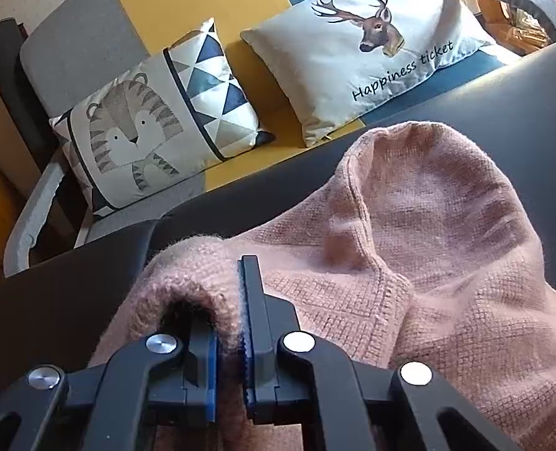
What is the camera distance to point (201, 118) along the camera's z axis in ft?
2.662

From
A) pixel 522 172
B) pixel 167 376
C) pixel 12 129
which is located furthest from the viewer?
pixel 12 129

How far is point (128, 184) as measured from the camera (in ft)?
2.874

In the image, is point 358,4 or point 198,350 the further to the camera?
point 358,4

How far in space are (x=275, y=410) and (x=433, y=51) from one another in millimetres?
837

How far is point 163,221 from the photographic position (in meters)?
0.483

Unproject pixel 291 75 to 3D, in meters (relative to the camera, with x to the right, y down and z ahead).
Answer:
(0.035, -0.314, 0.769)

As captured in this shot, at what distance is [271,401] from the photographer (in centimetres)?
7.5

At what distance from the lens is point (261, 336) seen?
0.091 meters

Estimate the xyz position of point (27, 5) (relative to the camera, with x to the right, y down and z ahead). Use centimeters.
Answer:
(-79.9, -70.1, 89.2)

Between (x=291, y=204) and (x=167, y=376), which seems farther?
(x=291, y=204)

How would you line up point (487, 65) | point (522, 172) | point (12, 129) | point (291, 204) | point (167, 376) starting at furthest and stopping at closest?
point (12, 129)
point (487, 65)
point (291, 204)
point (522, 172)
point (167, 376)

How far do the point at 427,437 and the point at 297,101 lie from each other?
2.583 feet

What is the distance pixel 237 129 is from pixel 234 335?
0.783 metres

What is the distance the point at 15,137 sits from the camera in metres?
1.180

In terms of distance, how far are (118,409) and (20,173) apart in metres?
1.594

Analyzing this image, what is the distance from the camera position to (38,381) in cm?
6.4

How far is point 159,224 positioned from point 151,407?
43.4 centimetres

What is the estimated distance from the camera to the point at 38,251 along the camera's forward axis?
4.473ft

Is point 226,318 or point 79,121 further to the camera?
point 79,121

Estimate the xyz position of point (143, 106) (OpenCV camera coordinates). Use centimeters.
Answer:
(-30.6, -27.0, 81.1)

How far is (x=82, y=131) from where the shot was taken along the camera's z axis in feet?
2.758

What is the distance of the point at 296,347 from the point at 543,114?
0.391 meters
